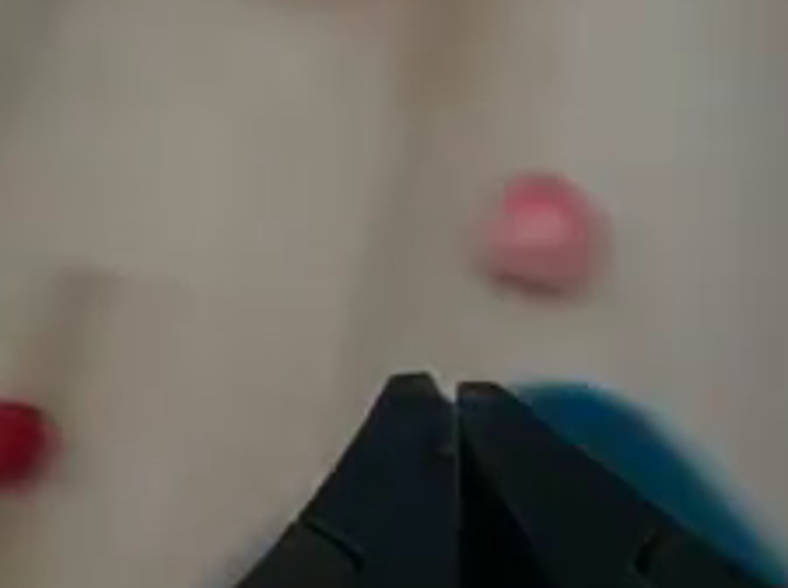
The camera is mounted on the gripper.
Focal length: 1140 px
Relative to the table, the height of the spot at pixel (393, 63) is 0.0 inches.
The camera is 10.7 inches above the table.
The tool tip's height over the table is 6.5 inches.
